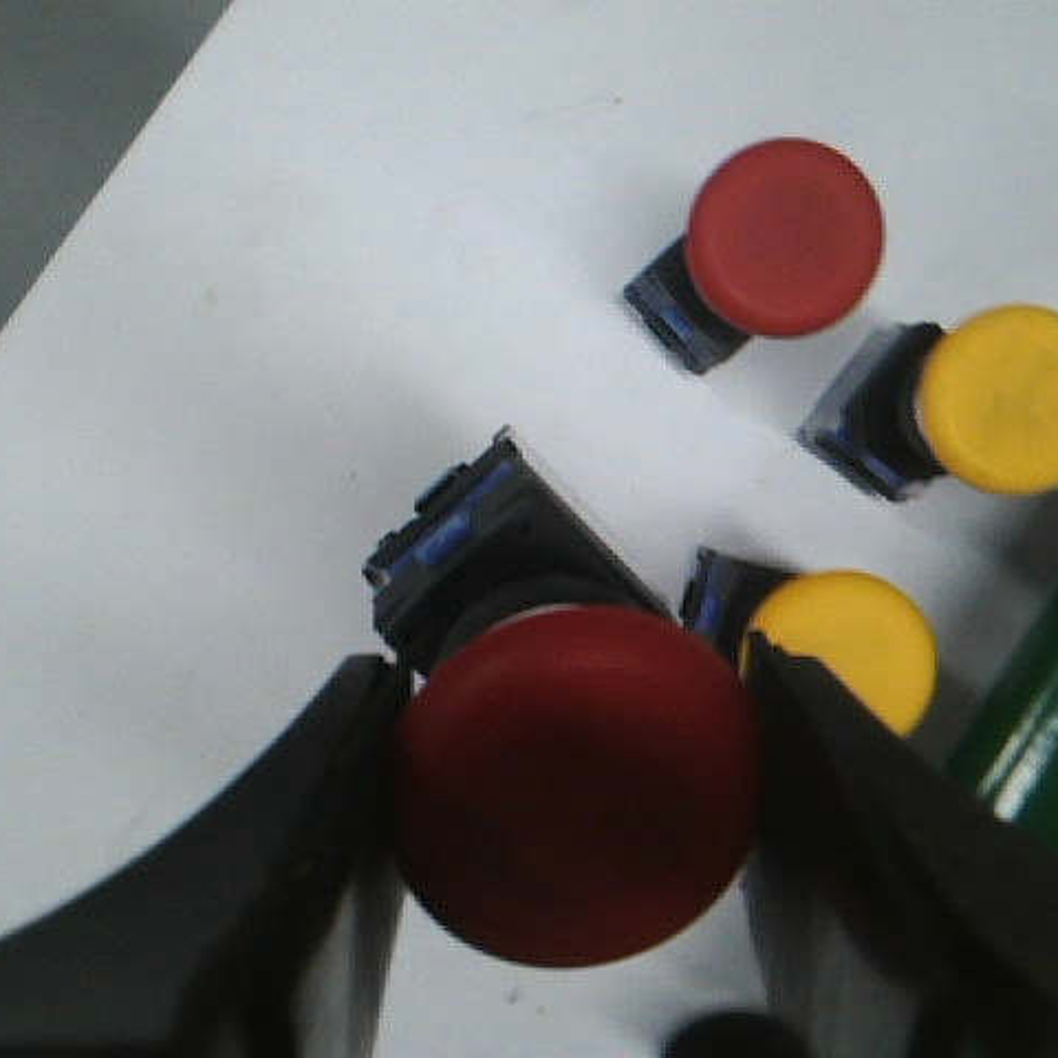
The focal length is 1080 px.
**Question:** How much is the width of the red button at (783, 243)?
1. 38 mm
2. 60 mm
**Answer:** 1

**Question:** Tell me the distance from the viewpoint to the red button at (783, 243).
1. 146 mm
2. 289 mm
3. 206 mm
4. 104 mm
**Answer:** 3

